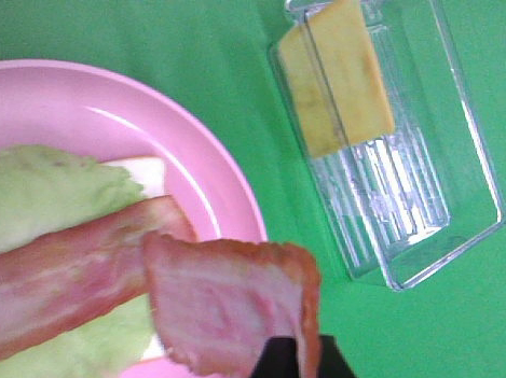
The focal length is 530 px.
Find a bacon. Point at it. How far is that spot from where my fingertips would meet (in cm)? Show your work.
Where the fingertips would meet: pixel (296, 374), depth ≈ 12.1 cm
Bacon: pixel (31, 293), depth ≈ 23.4 cm
Forward = object depth − fingertip depth = 23.4 − 12.1 = 11.3 cm
Right of the fingertips ≈ -11.6 cm
Down from the fingertips ≈ -0.6 cm
Total distance = √(forward² + right² + down²) = √(11.3² + (-11.6)² + (-0.6)²) = 16.2 cm
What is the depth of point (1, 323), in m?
0.23
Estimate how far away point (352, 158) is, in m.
0.33
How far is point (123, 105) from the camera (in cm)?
27.7
